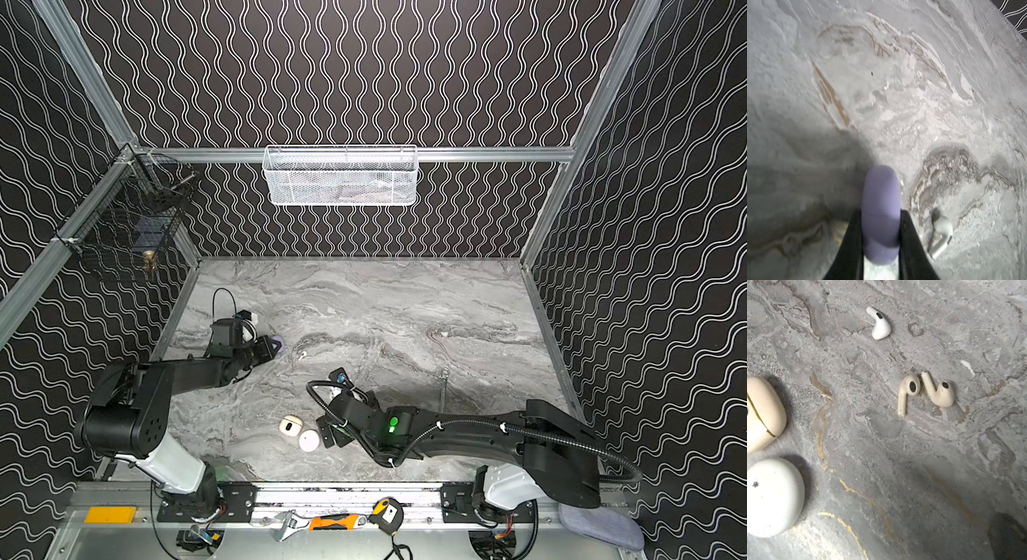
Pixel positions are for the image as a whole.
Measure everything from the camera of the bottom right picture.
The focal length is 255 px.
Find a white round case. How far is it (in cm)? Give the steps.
Location: (770, 496)
Edge pixels: (753, 464), (787, 528)
Apparent size = sqrt((787 - 753)^2 + (528 - 464)^2) = 72 px
Real size ≈ 4.8 cm
Distance = focal length * real size / apparent size = 255 * 4.8 / 72 = 17.0 cm
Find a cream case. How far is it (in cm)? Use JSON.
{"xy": [752, 414], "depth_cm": 18.9}
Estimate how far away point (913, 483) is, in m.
0.18
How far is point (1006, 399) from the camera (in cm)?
18.6
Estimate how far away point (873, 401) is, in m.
0.20
